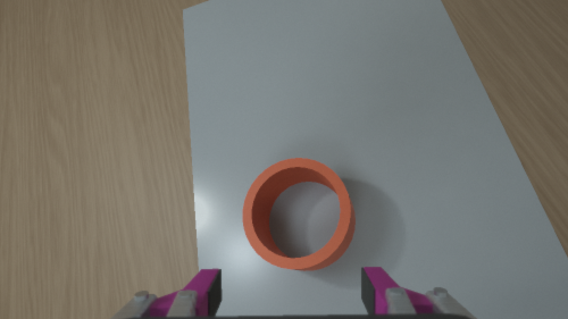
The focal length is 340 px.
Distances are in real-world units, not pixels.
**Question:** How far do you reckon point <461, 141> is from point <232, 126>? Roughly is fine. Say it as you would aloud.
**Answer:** twenty-four centimetres

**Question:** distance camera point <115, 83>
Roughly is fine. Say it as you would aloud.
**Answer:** forty-six centimetres

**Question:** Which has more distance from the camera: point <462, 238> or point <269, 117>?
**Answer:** point <269, 117>

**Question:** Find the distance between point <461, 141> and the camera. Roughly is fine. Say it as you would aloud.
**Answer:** thirty-one centimetres

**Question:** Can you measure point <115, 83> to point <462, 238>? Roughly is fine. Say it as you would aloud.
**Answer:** forty-five centimetres

